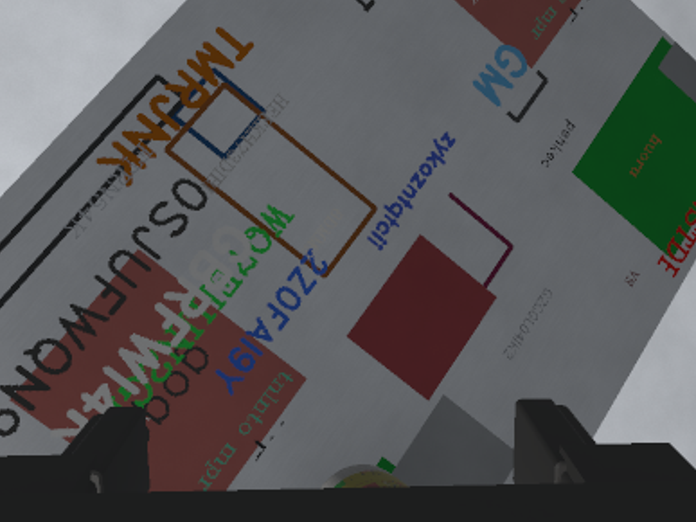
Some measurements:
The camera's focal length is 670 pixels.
Operator: How far away from the viewer does the point at (623,315) sit in centimeters? Format: JSON
Robot: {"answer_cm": 39.2}
Operator: Tell me if the point at (144,184) is beyond 66 cm from the camera. Format: JSON
Robot: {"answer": false}
Operator: Tell me how far into the scene the point at (8,423) sits, measured from the camera. (Unit: centimeters) Format: JSON
Robot: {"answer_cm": 30.5}
Operator: What's the depth to the point at (499,204) in centimeters? Format: JSON
Robot: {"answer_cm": 37.7}
